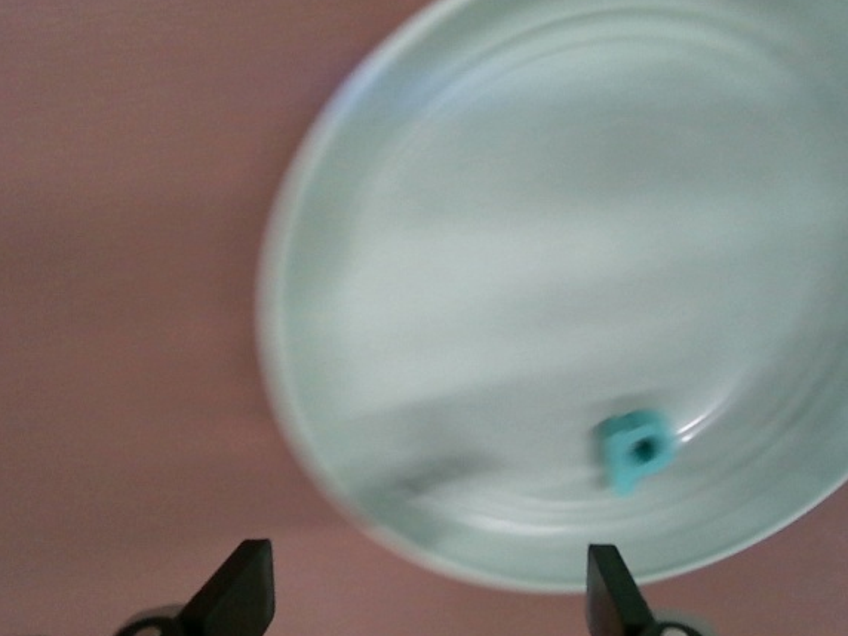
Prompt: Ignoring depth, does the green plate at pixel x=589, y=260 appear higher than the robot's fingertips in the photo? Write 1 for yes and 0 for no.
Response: 1

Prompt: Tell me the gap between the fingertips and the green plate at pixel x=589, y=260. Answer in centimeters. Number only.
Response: 9.9

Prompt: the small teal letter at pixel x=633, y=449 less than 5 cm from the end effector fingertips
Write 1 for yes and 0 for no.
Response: 0

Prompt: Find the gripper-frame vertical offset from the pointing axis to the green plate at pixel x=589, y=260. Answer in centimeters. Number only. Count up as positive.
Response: 8.5

